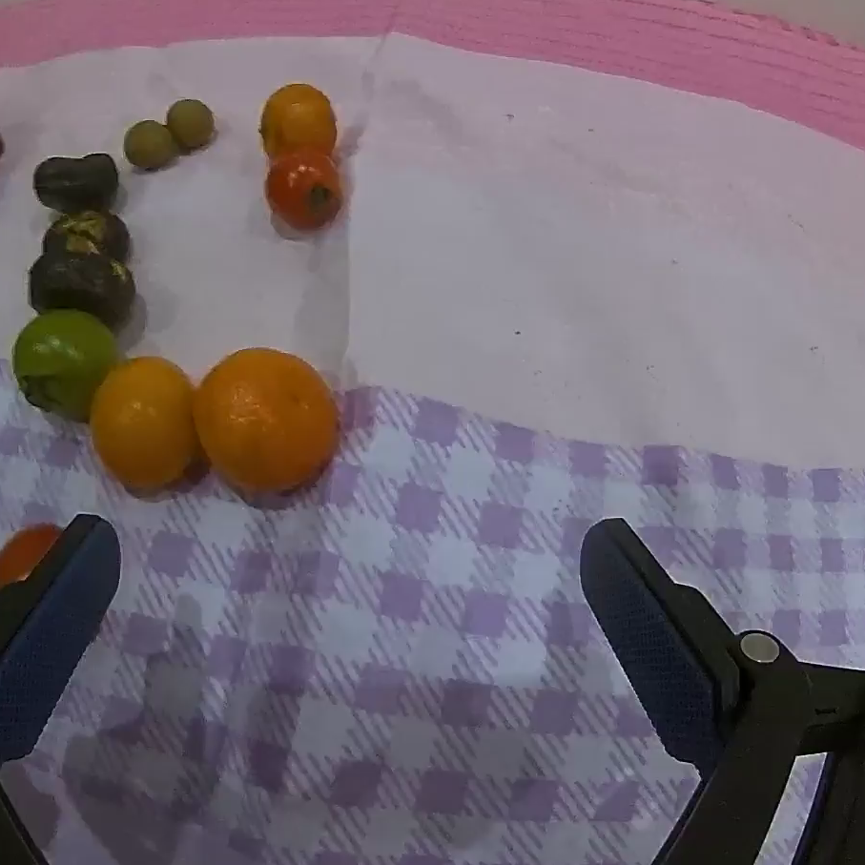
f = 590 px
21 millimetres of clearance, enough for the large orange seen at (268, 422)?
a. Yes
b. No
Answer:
b.
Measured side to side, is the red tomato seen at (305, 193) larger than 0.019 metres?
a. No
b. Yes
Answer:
b.
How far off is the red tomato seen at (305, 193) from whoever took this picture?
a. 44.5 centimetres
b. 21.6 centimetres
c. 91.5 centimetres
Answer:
b.
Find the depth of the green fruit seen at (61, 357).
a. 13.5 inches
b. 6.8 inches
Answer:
b.
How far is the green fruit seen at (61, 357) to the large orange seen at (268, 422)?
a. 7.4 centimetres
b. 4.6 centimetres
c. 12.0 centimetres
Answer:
a.
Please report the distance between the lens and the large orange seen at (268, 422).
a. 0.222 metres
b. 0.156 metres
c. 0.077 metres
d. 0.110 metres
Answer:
b.
